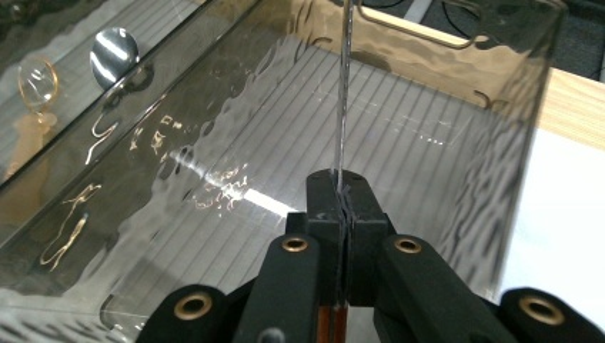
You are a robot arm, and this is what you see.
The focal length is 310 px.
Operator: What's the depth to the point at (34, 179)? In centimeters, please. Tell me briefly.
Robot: Along the camera's viewing axis, the point at (34, 179) is 12.6 centimeters out.
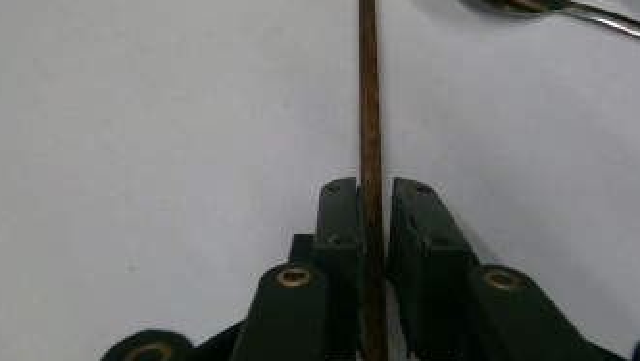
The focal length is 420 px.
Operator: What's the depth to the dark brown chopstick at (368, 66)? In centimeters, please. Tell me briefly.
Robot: Along the camera's viewing axis, the dark brown chopstick at (368, 66) is 13.3 centimeters out.
